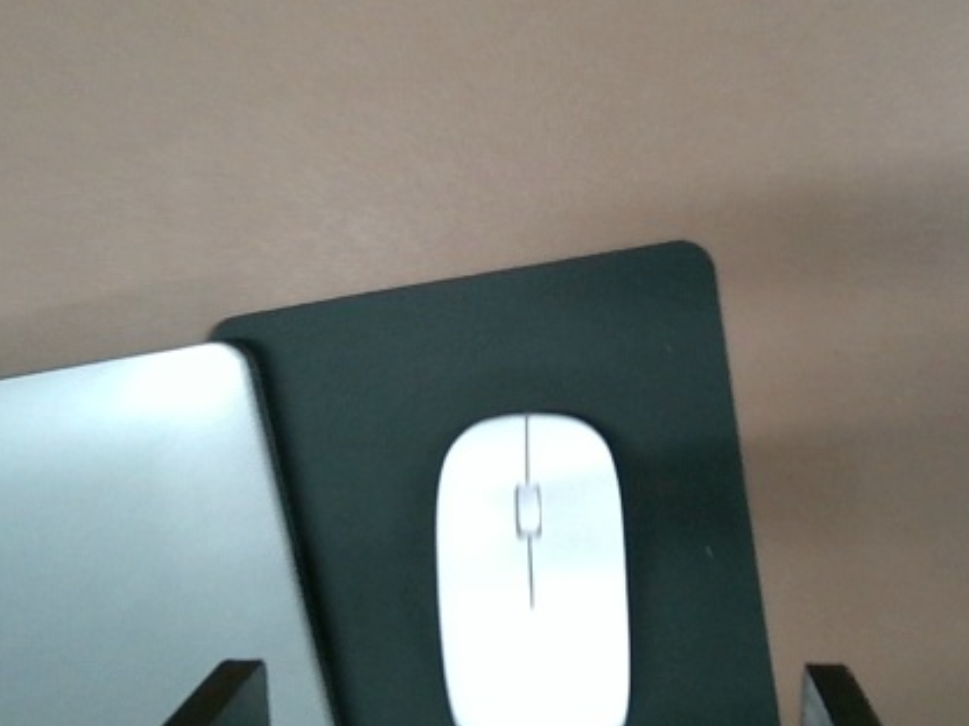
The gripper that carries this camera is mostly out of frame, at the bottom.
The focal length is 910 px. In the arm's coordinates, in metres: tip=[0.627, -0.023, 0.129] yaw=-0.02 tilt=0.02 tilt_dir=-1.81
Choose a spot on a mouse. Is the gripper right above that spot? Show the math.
Mouse: pixel (531, 584)
Going straight down, the gripper lands at: (559, 533)
Gap right in the picture ≈ -0.009 m
Gap up in the picture ≈ -0.016 m
Picture right, in the arm's axes = (cos(yaw), sin(yaw)) = (cos(-0.02), sin(-0.02)) = (1.000, -0.020)
Picture up, in the arm's axes = (-sin(yaw), cos(yaw)) = (0.020, 1.000)
Move = gap right × picture right + gap up × picture up = -0.009 × (1.000, -0.020) + (-0.016) × (0.020, 1.000) = (-0.009, -0.016) m
Target = tip + move = (0.627, -0.023) + (-0.009, -0.016) = (0.618, -0.039) m
Length of the move = √((-0.009)² + (-0.016)²) = 0.018 m
Lined up (within 0.02 m)? 0.018 < 0.02, so yes
